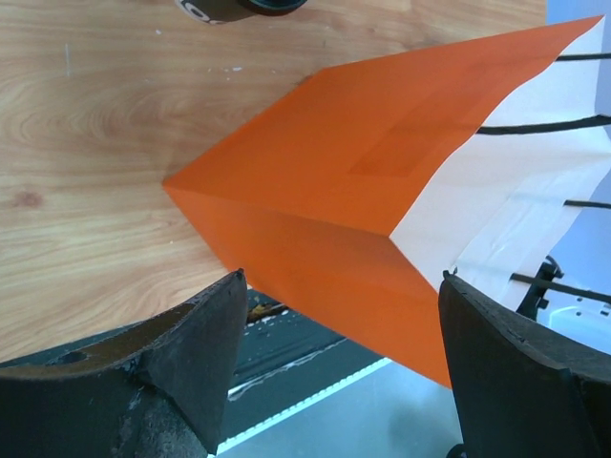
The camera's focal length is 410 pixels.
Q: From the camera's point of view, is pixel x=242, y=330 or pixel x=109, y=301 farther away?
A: Pixel x=109, y=301 is the more distant one.
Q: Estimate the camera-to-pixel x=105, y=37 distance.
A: It's 33 cm away.
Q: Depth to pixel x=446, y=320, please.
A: Somewhere near 13 cm.
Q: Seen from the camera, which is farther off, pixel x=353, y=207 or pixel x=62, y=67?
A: Pixel x=62, y=67, I'd say.
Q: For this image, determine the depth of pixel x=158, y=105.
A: It's roughly 35 cm from the lens.
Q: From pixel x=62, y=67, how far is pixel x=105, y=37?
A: Looks like 4 cm.
